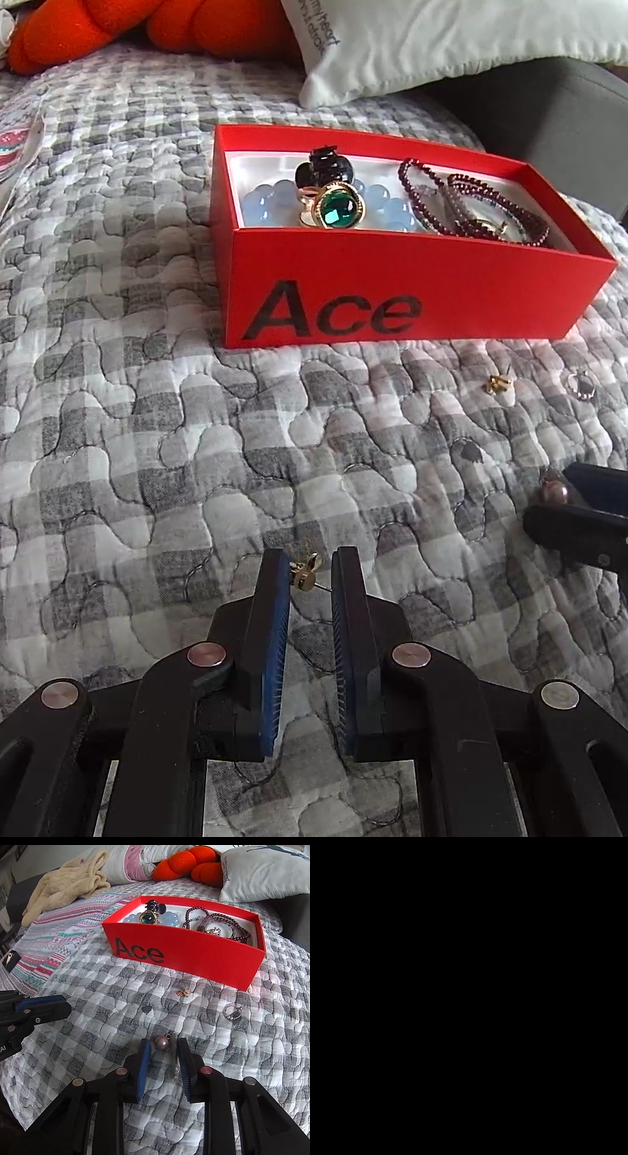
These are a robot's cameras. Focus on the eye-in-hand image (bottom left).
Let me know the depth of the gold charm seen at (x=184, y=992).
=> 14.9 centimetres
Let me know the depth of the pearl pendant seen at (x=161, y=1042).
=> 11.8 centimetres
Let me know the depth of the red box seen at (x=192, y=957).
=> 14.1 centimetres
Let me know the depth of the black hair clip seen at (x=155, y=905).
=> 16.0 centimetres
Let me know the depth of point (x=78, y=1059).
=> 12.2 centimetres
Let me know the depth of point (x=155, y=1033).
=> 13.0 centimetres
